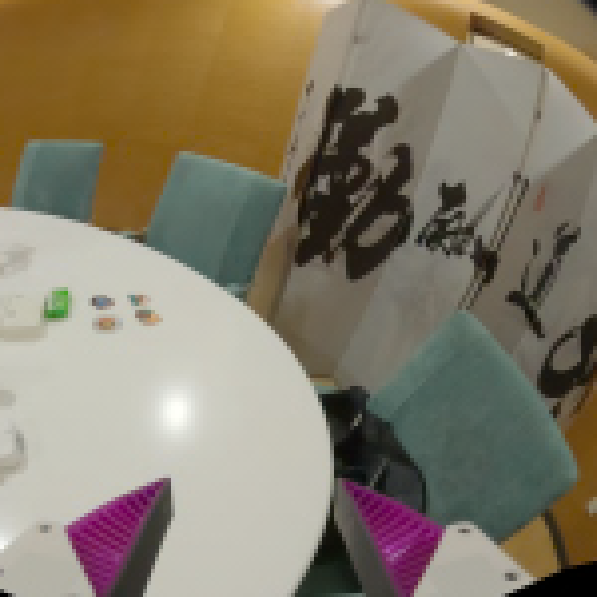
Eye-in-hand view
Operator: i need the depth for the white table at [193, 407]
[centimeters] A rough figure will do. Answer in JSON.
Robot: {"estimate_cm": 48}
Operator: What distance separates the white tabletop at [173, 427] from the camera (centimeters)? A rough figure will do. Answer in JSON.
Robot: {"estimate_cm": 43}
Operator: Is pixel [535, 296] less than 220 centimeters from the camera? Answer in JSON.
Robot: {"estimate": true}
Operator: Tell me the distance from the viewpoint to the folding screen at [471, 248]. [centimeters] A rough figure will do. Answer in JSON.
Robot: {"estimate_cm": 111}
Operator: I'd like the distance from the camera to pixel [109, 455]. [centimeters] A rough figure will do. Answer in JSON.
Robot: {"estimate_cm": 35}
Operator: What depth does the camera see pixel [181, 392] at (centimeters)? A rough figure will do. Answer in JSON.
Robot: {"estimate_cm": 49}
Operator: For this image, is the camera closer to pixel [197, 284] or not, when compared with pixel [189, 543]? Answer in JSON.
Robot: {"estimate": false}
